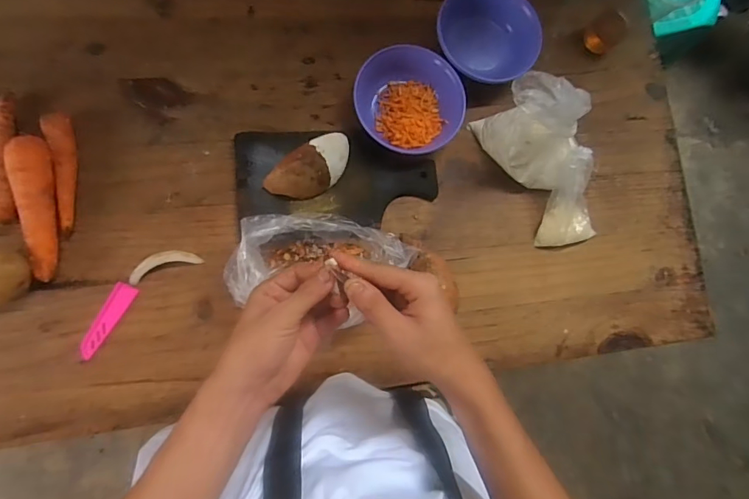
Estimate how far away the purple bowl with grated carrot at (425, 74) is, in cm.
62.0
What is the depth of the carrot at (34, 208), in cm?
52.3
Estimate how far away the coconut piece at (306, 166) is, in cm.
58.1
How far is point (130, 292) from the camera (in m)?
0.530
